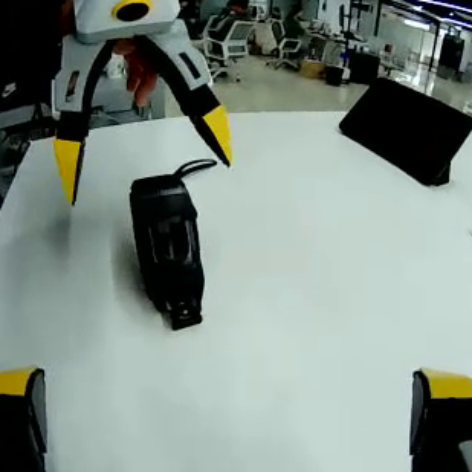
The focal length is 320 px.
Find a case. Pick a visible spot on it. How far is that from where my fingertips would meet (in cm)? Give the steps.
Where the fingertips would meet: at (225, 370), depth ≈ 12.5 cm
Case: at (170, 245), depth ≈ 22.6 cm
Forward = object depth - fingertip depth = 22.6 - 12.5 = 10.1 cm
Right of the fingertips ≈ -3.6 cm
Down from the fingertips ≈ -4.6 cm
Total distance = √(forward² + right² + down²) = √(10.1² + (-3.6)² + (-4.6)²) = 11.7 cm
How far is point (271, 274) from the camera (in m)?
0.281
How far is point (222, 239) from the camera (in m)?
0.319
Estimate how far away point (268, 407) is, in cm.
18.4
